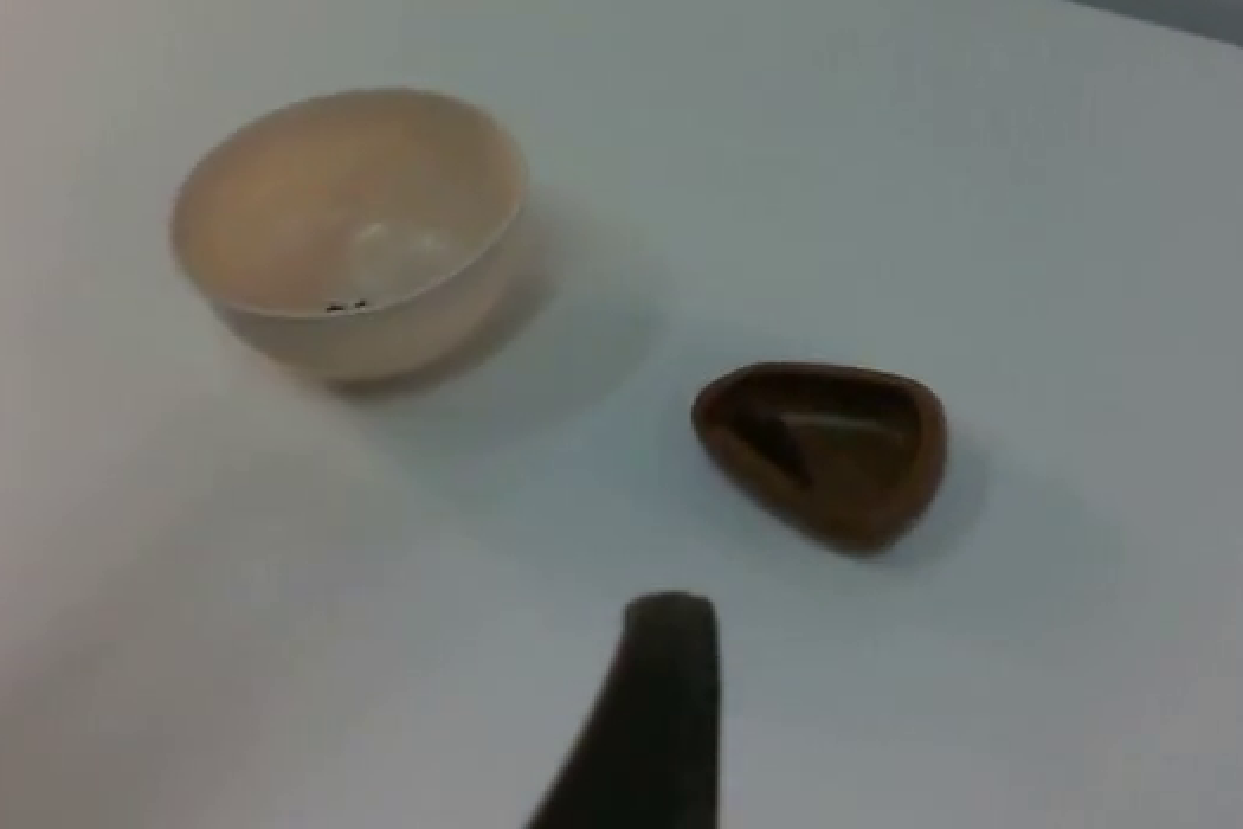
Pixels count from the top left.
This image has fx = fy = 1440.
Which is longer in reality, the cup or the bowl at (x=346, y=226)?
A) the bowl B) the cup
A
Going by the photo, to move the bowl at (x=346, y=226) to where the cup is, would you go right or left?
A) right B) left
A
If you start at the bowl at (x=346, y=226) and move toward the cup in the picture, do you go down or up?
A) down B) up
A
